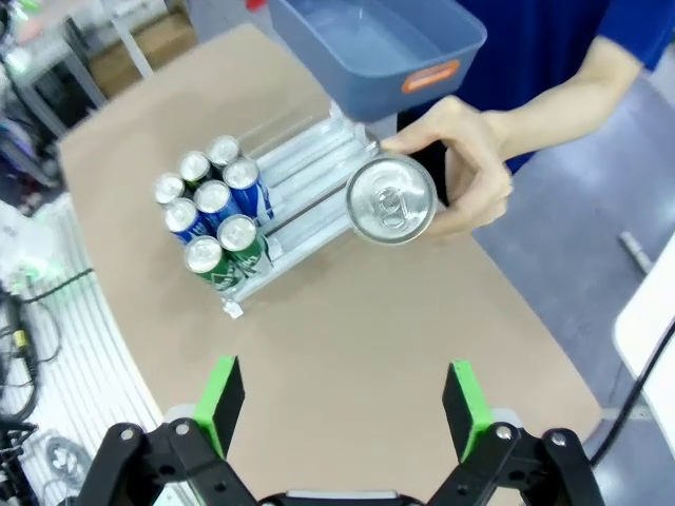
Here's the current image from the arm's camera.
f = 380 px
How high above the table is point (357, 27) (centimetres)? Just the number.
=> 23.4
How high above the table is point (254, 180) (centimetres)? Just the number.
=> 13.5
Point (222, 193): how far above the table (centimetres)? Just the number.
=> 13.8
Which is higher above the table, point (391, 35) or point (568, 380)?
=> point (391, 35)
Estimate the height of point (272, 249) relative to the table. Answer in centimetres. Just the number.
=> 4.5
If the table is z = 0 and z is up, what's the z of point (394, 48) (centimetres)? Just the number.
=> 23.2
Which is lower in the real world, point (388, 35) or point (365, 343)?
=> point (365, 343)
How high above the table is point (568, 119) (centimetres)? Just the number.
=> 28.9
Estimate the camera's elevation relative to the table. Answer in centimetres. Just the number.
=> 57.8
